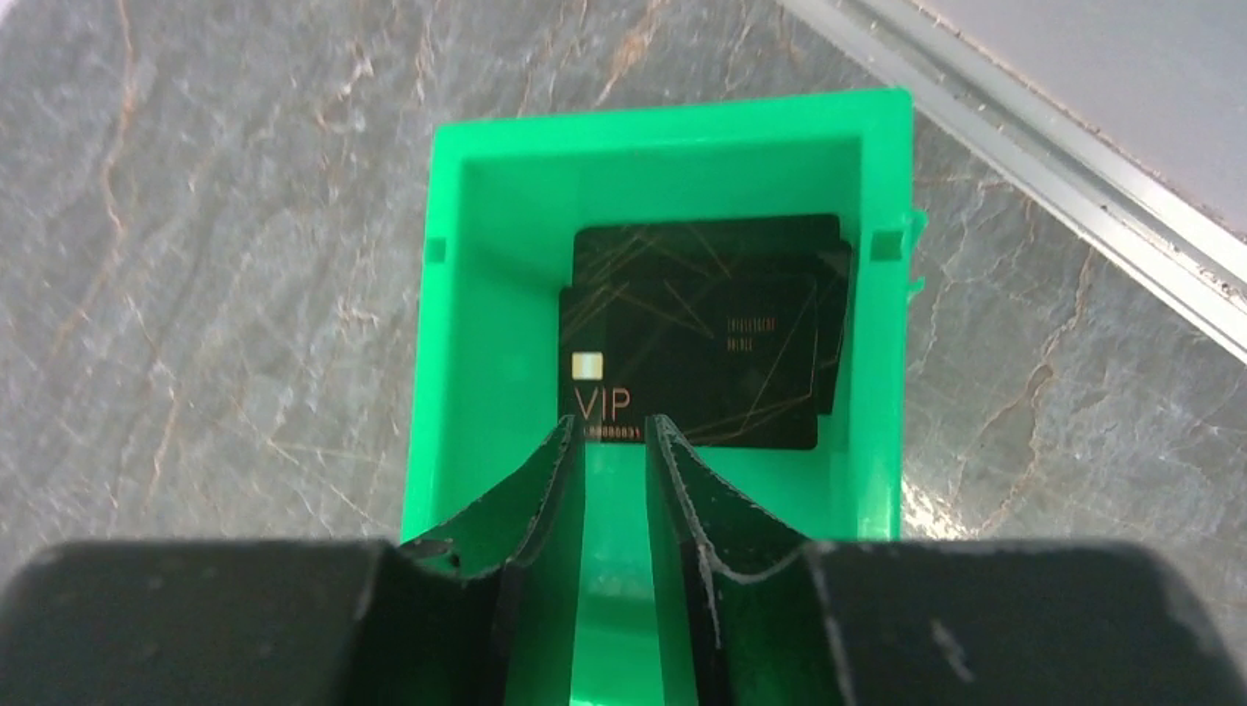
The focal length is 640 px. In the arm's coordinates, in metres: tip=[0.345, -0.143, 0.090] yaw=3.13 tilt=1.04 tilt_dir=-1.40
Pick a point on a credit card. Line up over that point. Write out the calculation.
Credit card: pixel (685, 349)
Where the gripper would land: (687, 431)
Gap right in the picture: about 0.004 m
Gap up in the picture: about 0.026 m
Picture right, in the arm's axes = (cos(yaw), sin(yaw)) = (cos(3.13), sin(3.13)) = (-1.000, 0.012)
Picture up, in the arm's axes = (-sin(yaw), cos(yaw)) = (-0.012, -1.000)
Move = gap right * picture right + gap up * picture up = 0.004 * (-1.000, 0.012) + 0.026 * (-0.012, -1.000) = (-0.004, -0.026) m
Goal = tip + move = (0.345, -0.143) + (-0.004, -0.026) = (0.341, -0.169) m
Distance to move = sqrt((-0.004)^2 + (-0.026)^2) = 0.026 m
Lined up already (within 0.02 m)? 0.026 >= 0.02, so no
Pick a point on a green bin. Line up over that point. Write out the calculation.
Green bin: pixel (538, 177)
Where the gripper would land: (687, 431)
Gap right in the picture: about -0.026 m
Gap up in the picture: about 0.070 m
Picture right, in the arm's axes = (cos(yaw), sin(yaw)) = (cos(3.13), sin(3.13)) = (-1.000, 0.012)
Picture up, in the arm's axes = (-sin(yaw), cos(yaw)) = (-0.012, -1.000)
Move = gap right * picture right + gap up * picture up = -0.026 * (-1.000, 0.012) + 0.070 * (-0.012, -1.000) = (0.025, -0.070) m
Goal = tip + move = (0.345, -0.143) + (0.025, -0.070) = (0.370, -0.213) m
Distance to move = sqrt(0.025^2 + (-0.070)^2) = 0.074 m
Lined up already (within 0.02 m)? 0.074 >= 0.02, so no
